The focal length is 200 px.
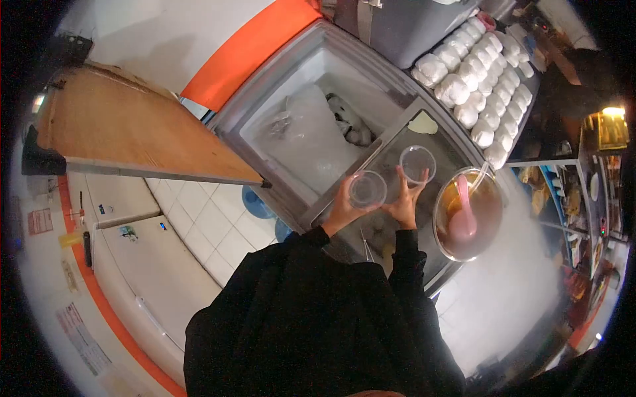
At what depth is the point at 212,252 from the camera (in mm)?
1469

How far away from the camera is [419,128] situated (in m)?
0.504

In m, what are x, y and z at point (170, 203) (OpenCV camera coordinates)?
(-1.412, 0.093, 1.501)

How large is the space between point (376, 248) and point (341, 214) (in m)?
0.502

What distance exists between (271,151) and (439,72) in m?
0.587

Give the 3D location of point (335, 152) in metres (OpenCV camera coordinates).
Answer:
(0.046, -0.160, 0.783)

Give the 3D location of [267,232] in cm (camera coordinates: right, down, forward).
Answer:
(-44.0, 30.6, 154.2)

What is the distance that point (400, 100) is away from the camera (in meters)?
0.529

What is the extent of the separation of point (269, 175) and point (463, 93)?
604 millimetres

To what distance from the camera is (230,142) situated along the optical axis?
59.3cm

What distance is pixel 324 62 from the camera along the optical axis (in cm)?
68.4

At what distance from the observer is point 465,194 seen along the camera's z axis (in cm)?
44.2

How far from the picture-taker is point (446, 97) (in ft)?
1.480

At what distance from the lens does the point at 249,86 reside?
1.789 feet

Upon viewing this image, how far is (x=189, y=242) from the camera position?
1493mm
